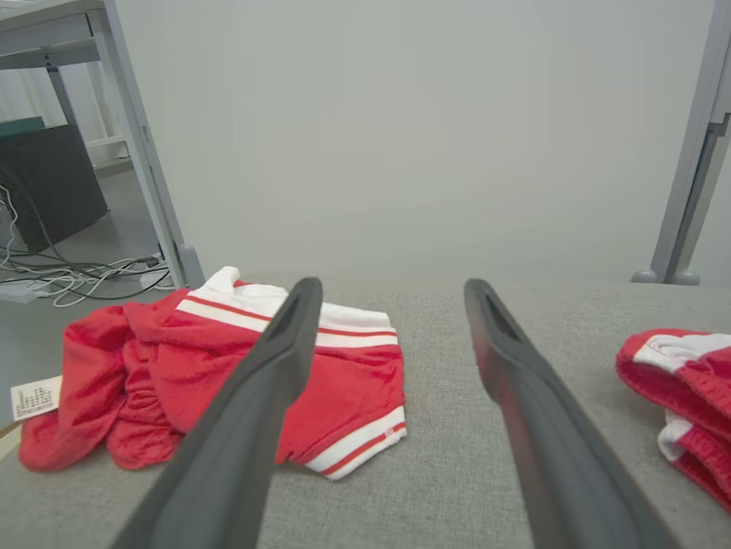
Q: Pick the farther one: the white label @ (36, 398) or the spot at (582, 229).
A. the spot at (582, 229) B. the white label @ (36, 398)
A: A.
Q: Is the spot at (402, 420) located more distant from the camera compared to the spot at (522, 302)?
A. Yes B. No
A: B.
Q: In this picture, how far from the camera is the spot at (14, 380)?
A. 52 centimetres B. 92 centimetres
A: B.
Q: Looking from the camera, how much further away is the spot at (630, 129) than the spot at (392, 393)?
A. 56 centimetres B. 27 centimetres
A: B.
